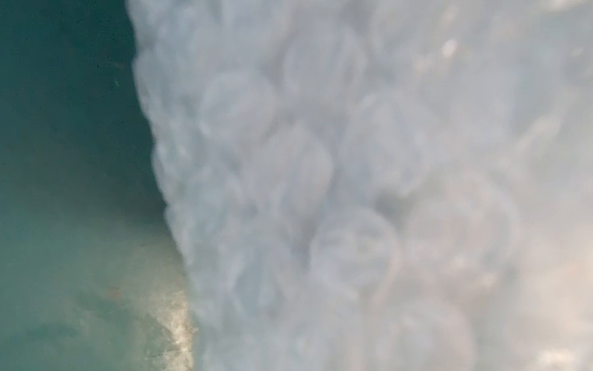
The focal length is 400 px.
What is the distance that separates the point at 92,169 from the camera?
0.117 meters

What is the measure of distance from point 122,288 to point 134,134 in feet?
0.155

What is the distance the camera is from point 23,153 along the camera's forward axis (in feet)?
0.373

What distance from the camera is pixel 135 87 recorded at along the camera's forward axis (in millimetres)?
114

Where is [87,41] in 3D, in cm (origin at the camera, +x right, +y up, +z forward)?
(-5.5, 3.4, 11.0)

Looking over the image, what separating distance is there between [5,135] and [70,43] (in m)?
0.030

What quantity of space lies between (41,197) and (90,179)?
0.051 feet

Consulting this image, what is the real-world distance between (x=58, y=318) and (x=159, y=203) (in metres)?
0.053

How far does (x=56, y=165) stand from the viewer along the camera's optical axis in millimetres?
116

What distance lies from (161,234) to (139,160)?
0.022 meters

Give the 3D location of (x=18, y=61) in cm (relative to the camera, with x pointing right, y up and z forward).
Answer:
(-7.3, 3.0, 10.9)

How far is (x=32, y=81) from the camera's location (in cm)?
11.0

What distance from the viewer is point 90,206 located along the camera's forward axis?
4.71 inches

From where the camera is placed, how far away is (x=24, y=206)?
11.7cm

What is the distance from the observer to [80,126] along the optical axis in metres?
0.114

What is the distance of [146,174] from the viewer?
0.391 feet

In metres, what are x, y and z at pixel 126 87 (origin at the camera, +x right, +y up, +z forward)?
(-0.046, 0.024, 0.114)
